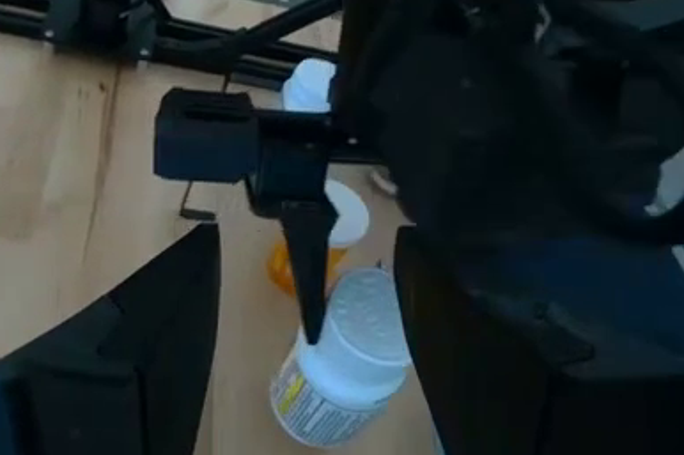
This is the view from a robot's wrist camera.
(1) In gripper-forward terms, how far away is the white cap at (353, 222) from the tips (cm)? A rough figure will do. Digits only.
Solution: 19
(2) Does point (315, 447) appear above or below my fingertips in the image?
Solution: Below
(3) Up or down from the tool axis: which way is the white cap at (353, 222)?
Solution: down
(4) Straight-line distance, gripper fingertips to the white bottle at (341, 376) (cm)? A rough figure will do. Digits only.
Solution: 14
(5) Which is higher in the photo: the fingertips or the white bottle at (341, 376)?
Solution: The fingertips
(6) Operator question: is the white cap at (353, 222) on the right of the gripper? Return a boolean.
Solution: True
